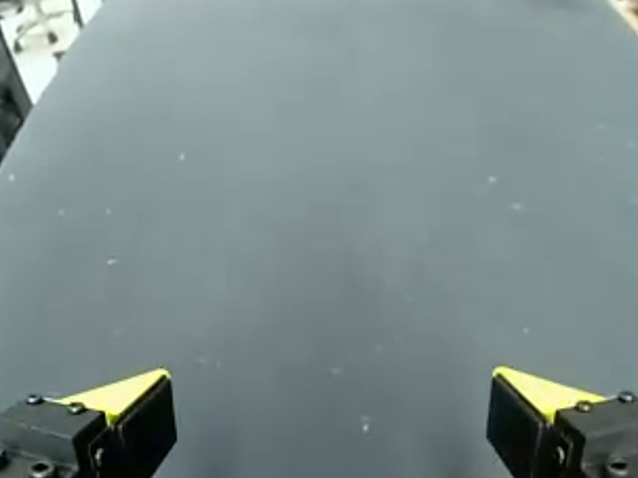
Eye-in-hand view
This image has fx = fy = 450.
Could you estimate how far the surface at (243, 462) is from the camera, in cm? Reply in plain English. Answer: Seen from the camera, the surface at (243, 462) lies at a depth of 17.9 cm.
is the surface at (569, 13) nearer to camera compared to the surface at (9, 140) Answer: yes
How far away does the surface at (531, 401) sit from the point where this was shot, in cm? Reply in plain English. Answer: The depth of the surface at (531, 401) is 9.0 cm.
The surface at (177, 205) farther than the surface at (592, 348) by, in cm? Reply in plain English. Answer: Behind the surface at (592, 348), at a greater camera distance, sits the surface at (177, 205), by 5.2 cm.
